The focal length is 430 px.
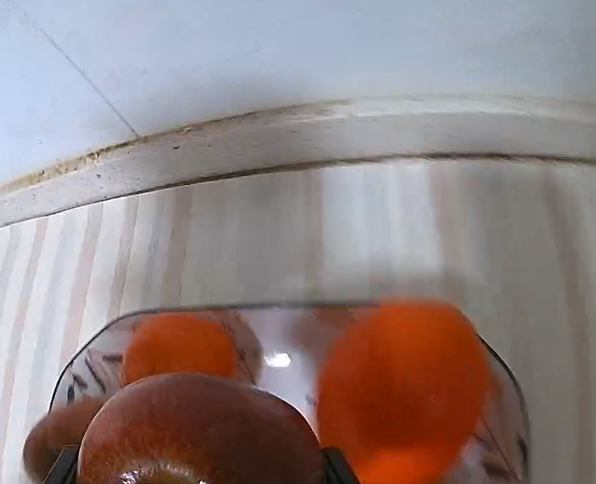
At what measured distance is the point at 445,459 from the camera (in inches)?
5.95

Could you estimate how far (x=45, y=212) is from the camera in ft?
1.118

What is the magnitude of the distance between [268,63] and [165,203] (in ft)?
0.460

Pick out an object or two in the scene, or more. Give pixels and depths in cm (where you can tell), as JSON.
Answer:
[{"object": "clear tray", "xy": [514, 427]}, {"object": "brown fruit", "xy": [49, 441], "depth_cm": 17.1}]

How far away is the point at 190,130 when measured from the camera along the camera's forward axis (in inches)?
11.09

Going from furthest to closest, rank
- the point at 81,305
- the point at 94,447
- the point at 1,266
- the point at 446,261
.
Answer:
1. the point at 1,266
2. the point at 81,305
3. the point at 446,261
4. the point at 94,447

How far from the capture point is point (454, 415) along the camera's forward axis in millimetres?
151

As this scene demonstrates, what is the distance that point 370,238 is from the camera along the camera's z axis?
269 mm

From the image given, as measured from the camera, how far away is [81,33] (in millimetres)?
199

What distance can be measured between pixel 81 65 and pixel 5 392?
0.260 m

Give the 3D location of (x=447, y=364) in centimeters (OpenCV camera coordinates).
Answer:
(5.9, 4.3, 15.5)

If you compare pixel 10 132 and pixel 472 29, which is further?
pixel 10 132

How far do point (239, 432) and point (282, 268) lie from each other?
0.187 meters

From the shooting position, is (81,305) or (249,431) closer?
(249,431)

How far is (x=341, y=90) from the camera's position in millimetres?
255

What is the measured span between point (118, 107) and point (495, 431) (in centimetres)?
29.2

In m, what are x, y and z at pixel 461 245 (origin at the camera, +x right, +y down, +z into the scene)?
(0.103, -0.002, 0.255)

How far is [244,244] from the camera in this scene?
28.5 centimetres
